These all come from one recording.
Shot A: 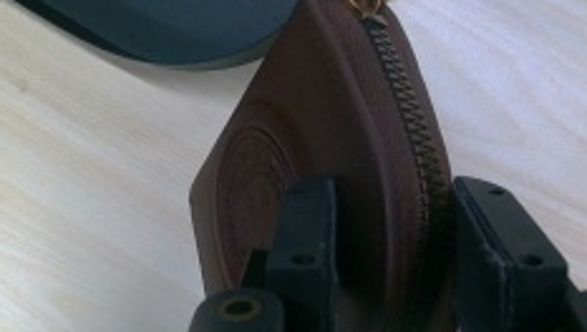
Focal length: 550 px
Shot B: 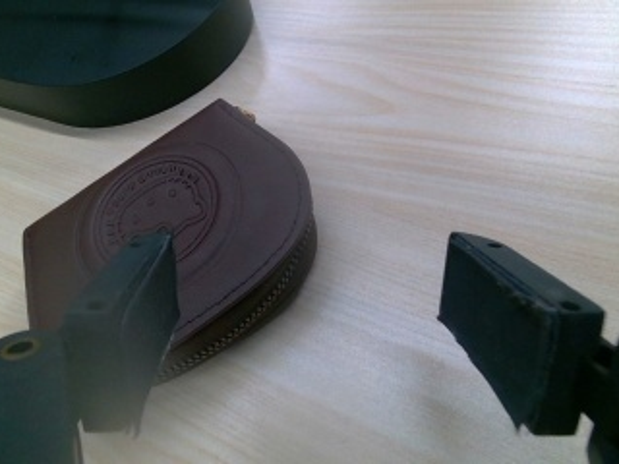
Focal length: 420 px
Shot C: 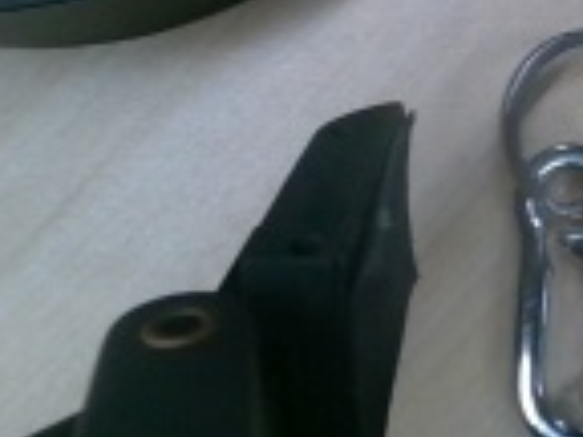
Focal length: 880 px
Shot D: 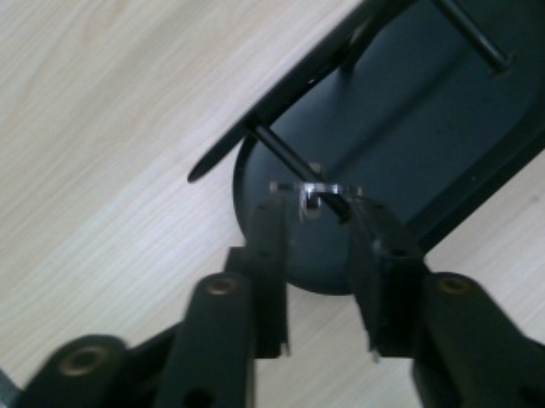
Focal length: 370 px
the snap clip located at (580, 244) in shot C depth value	0.14m
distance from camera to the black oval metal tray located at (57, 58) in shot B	0.27m
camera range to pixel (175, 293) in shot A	0.25m
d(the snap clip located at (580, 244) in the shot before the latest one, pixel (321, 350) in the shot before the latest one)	0.08m
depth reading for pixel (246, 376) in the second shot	0.14m
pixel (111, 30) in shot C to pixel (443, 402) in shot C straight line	0.08m
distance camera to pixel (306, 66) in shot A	0.12m
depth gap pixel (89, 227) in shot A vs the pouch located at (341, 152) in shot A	0.15m
